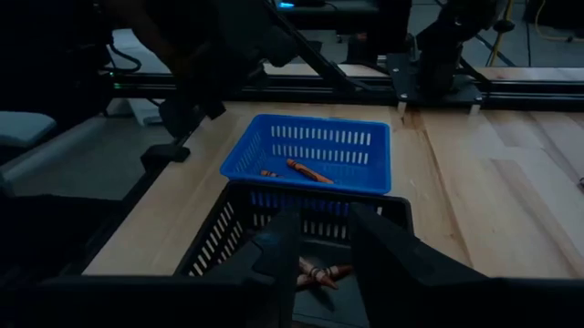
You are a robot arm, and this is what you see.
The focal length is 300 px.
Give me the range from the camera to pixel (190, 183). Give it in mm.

344 mm.

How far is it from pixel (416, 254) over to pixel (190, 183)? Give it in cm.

31.4 cm.

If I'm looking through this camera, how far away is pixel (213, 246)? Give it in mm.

231 mm.

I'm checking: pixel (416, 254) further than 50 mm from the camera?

Yes.

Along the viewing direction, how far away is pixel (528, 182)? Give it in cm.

32.3 cm.

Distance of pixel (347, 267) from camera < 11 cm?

No.

